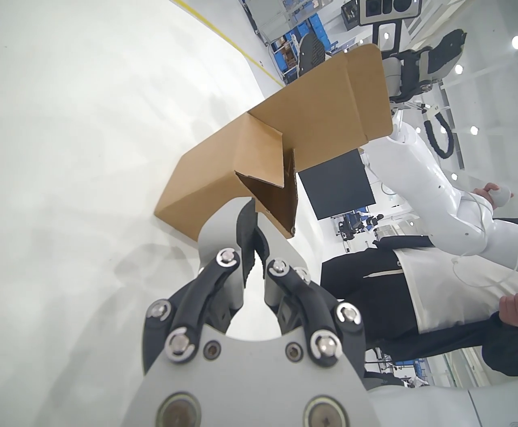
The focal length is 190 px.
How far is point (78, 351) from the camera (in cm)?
8.9
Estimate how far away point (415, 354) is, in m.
0.577
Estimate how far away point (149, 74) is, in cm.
19.6
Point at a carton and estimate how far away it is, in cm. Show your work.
Location: (337, 107)
Edges: (181, 232), (387, 95)
Size in the image = √((387 - 181)² + (232 - 95)²) = 247 px
True size ≈ 19.7 cm
Distance = focal length × true size / size in the image = 190 × 19.7 / 247 = 15.2 cm
